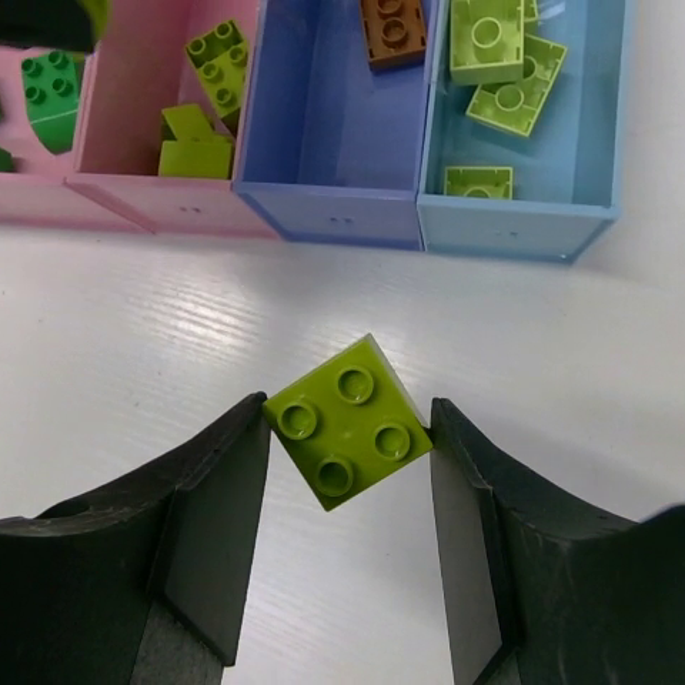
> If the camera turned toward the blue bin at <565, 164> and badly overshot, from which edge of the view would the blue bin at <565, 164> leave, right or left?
left
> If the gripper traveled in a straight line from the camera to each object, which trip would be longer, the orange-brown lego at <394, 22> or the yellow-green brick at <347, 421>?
the orange-brown lego
